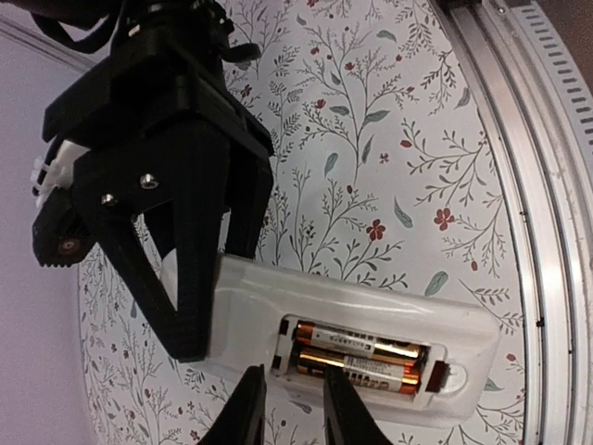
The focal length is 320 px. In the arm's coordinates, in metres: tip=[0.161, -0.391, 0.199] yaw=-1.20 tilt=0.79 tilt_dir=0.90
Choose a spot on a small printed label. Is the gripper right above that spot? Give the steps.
Small printed label: at (348, 342)
Spot straight below the gripper: (304, 376)
Offset right in the picture ≈ 0.015 m
Offset up in the picture ≈ 0.013 m
Picture right, in the arm's axes = (cos(yaw), sin(yaw)) = (cos(-1.20), sin(-1.20)) = (0.362, -0.932)
Picture up, in the arm's axes = (-sin(yaw), cos(yaw)) = (0.932, 0.362)
Move = offset right × picture right + offset up × picture up = 0.015 × (0.362, -0.932) + 0.013 × (0.932, 0.362) = (0.018, -0.009) m
Target = tip + move = (0.161, -0.391) + (0.018, -0.009) = (0.179, -0.400) m
Length of the move = √(0.018² + (-0.009)²) = 0.02012 m
Lined up (within 0.02 m)? 0.02012 ≥ 0.02, so no
